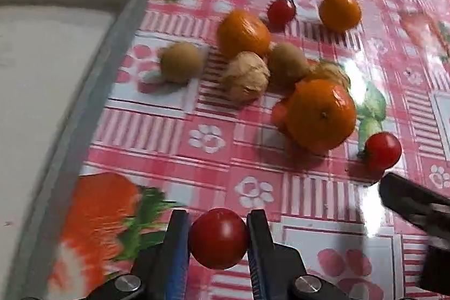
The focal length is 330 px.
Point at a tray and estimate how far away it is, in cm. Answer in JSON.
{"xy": [86, 111], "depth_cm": 15.9}
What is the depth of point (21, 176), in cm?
15.9
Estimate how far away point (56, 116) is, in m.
0.18
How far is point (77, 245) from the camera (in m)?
0.15
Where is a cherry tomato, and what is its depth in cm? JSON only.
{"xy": [217, 238], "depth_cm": 11.0}
